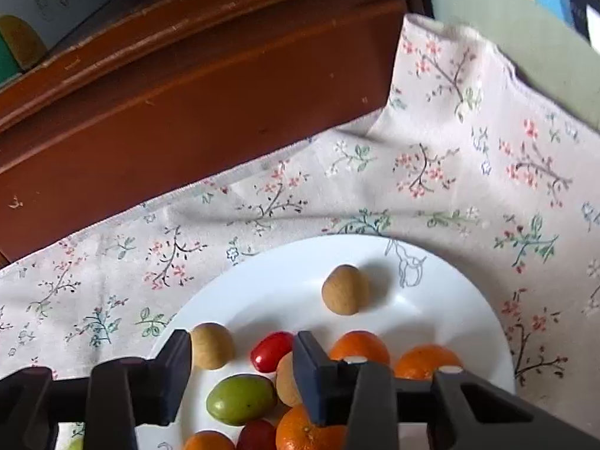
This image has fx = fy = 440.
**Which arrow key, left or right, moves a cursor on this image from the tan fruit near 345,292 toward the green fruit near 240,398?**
Left.

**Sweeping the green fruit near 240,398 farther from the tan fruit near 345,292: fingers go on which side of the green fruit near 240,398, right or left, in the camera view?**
Right.

